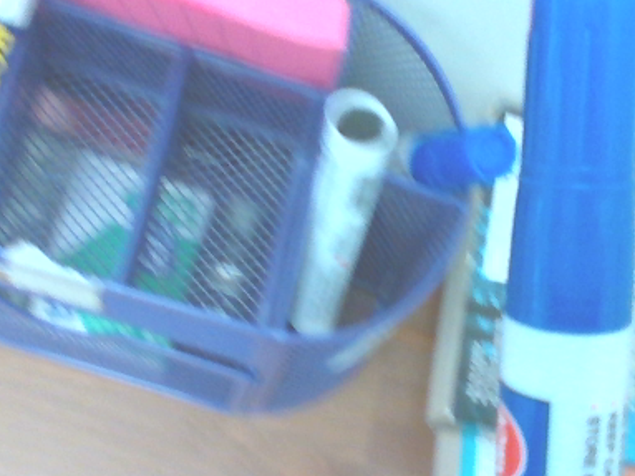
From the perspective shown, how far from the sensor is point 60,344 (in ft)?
1.12

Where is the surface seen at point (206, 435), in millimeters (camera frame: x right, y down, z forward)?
(-39, 70, 355)

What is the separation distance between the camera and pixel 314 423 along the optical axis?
363 millimetres

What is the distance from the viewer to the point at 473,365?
0.35m

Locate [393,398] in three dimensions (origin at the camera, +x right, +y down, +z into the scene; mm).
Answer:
(28, 59, 371)

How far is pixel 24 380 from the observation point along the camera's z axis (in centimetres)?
34.8

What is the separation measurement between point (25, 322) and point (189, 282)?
6.2cm

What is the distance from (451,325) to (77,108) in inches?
6.24

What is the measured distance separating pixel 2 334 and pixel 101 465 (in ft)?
0.18

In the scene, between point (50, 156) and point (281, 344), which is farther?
point (50, 156)

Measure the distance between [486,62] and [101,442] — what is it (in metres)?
0.19

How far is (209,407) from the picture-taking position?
358 millimetres

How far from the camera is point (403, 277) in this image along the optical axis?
1.189ft

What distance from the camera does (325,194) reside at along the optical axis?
317 millimetres

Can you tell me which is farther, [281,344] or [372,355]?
[372,355]

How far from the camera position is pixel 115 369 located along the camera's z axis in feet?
1.15

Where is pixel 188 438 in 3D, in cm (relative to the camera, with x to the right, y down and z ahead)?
(-4.5, 7.0, 35.3)

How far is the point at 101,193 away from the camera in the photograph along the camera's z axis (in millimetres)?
372

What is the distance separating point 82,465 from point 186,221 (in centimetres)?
9.4

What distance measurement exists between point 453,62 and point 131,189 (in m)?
0.13
